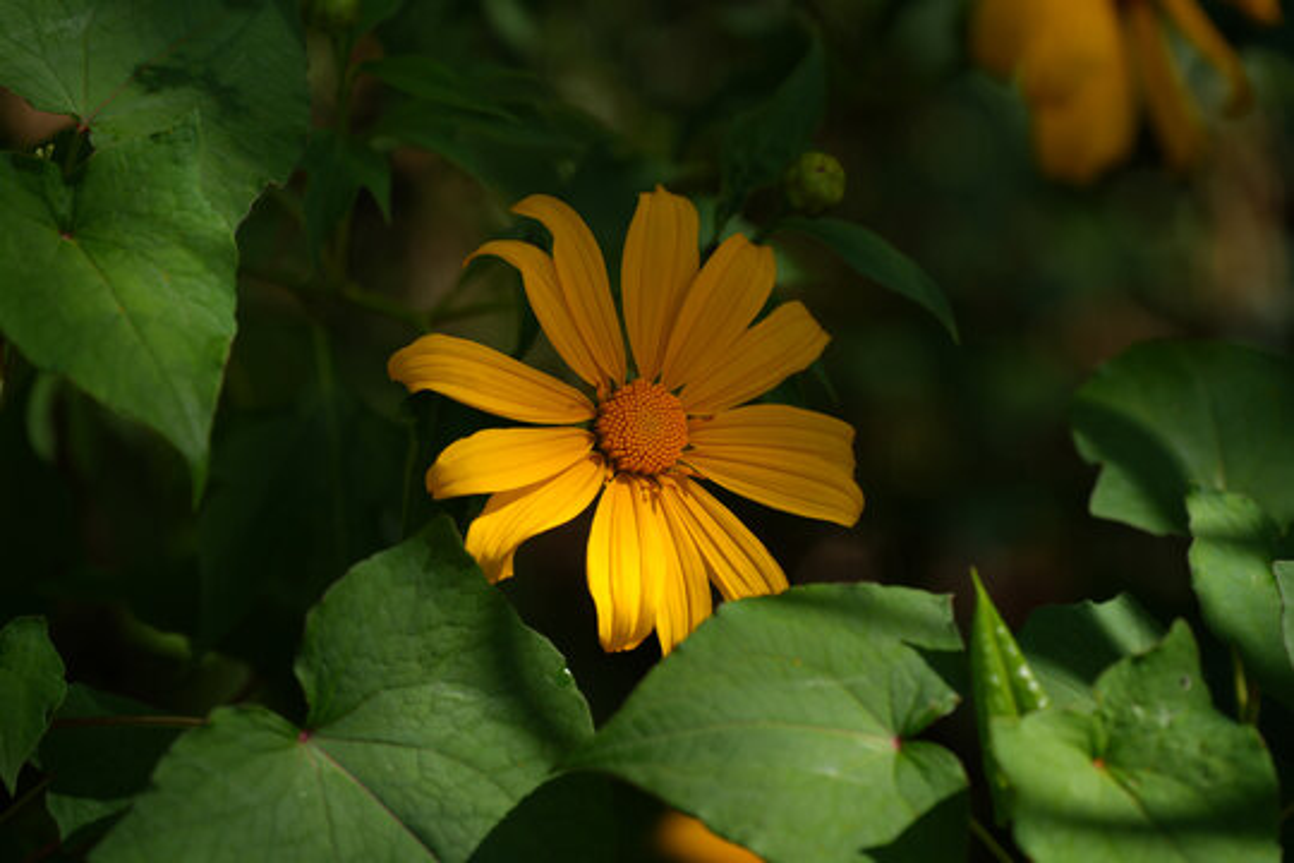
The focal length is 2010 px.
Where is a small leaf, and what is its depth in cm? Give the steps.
Pixel: (998, 686)
Edges: (974, 571), (1005, 821)
Size in pixels = sqrt((1005 - 974)**2 + (821 - 571)**2) = 252 px
Actual size ~ 4.8 cm
Distance = focal length * actual size / size in pixels = 2010 * 4.8 / 252 = 38.3 cm
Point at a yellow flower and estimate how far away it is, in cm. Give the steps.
Pixel: (643, 418)
Edges: (533, 197), (729, 595)
Size in pixels = sqrt((729 - 533)**2 + (595 - 197)**2) = 444 px
Actual size ~ 9.9 cm
Distance = focal length * actual size / size in pixels = 2010 * 9.9 / 444 = 44.8 cm
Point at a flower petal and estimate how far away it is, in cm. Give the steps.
Pixel: (487, 379)
Edges: (396, 353), (593, 413)
Size in pixels = sqrt((593 - 396)**2 + (413 - 353)**2) = 206 px
Actual size ~ 4.3 cm
Distance = focal length * actual size / size in pixels = 2010 * 4.3 / 206 = 42.0 cm
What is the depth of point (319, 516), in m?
0.509
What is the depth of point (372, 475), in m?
0.517
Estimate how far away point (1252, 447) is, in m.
0.498
